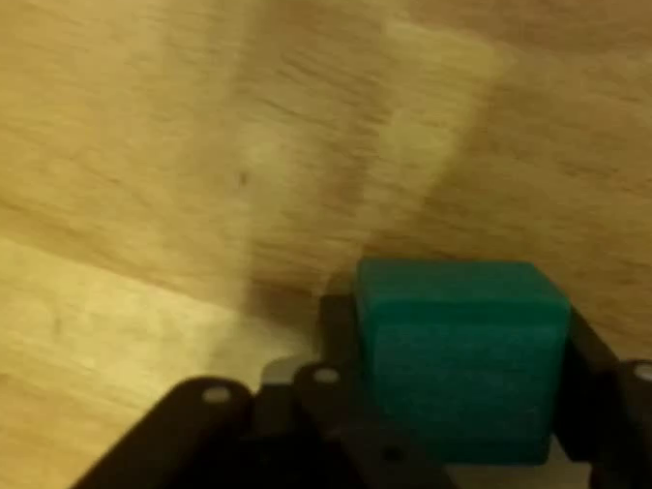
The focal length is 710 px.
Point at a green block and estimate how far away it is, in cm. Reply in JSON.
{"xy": [472, 387], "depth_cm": 14.2}
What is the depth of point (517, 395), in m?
0.14
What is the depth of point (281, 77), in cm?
16.6
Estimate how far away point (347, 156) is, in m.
0.17
